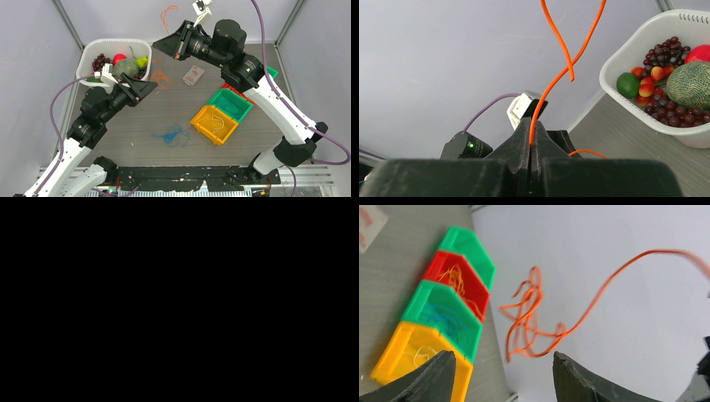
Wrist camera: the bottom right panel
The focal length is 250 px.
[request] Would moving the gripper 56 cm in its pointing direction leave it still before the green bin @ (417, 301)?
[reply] Nope.
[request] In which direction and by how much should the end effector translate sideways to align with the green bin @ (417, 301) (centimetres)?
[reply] Left: 18.0 cm.
